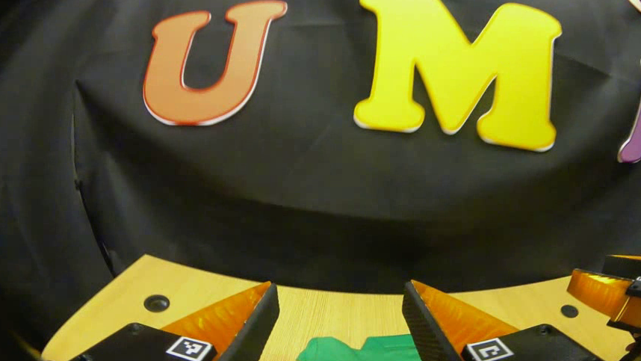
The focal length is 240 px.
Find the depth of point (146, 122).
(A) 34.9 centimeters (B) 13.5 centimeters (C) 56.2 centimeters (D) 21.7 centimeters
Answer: (A)
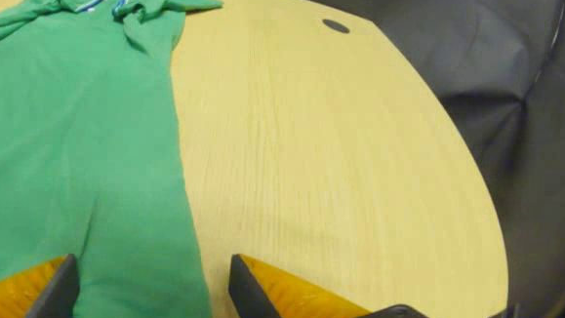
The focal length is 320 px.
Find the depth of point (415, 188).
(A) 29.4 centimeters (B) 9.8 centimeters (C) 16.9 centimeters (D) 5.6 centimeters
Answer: (A)
